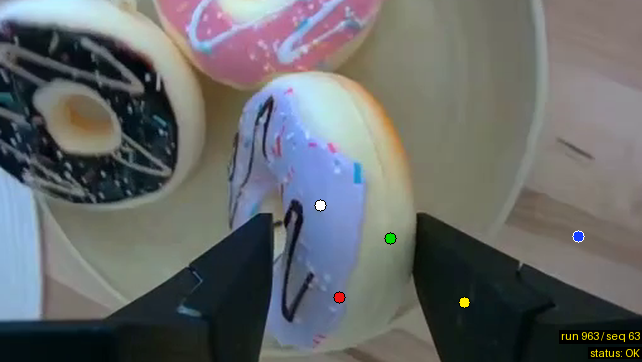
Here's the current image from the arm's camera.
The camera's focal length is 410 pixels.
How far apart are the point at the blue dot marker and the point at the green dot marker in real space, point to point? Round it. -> roughly 0.10 metres
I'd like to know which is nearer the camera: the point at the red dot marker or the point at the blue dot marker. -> the point at the red dot marker
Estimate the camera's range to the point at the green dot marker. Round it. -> roughly 0.09 metres
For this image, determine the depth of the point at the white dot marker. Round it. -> roughly 0.09 metres
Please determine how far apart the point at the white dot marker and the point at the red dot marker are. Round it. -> roughly 0.02 metres
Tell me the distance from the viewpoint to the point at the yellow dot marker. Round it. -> roughly 0.08 metres
